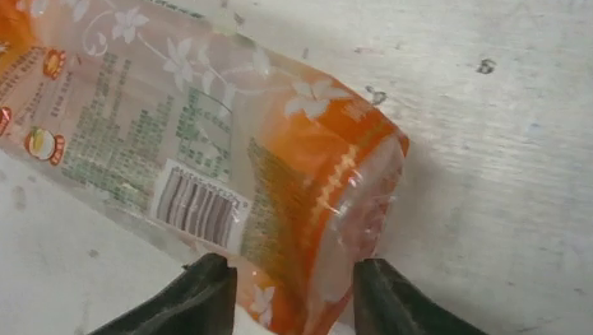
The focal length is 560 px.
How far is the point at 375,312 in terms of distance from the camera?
108mm

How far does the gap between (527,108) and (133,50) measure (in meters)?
0.126

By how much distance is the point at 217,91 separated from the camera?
16.3 centimetres

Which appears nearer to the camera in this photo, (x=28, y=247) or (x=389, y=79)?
(x=389, y=79)

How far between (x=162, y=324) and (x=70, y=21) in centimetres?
13.7

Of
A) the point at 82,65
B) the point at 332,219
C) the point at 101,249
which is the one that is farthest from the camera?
the point at 101,249

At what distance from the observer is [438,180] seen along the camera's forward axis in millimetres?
182

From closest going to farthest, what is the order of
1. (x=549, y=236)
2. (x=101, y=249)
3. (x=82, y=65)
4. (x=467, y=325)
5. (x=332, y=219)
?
(x=467, y=325) < (x=332, y=219) < (x=549, y=236) < (x=82, y=65) < (x=101, y=249)

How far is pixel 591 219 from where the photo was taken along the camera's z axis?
162mm

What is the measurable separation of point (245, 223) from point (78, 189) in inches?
2.73

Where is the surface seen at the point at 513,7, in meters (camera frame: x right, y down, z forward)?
(0.070, -0.051, 0.179)

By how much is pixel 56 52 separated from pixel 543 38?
0.162 m

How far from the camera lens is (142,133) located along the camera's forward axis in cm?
17.9

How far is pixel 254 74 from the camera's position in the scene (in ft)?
0.522

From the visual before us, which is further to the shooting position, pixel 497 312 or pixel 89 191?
pixel 89 191

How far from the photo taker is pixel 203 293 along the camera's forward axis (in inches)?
4.33

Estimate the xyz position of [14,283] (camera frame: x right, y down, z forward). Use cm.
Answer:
(-13.0, 5.4, 25.3)

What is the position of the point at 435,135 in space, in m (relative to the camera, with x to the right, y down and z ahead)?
(0.046, -0.010, 0.184)

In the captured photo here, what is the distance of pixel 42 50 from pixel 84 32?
0.020 m

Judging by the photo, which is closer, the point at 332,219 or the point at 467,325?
the point at 467,325

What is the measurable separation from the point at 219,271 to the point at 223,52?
69 mm

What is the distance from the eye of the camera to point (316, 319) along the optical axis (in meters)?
0.154

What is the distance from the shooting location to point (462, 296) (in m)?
0.174
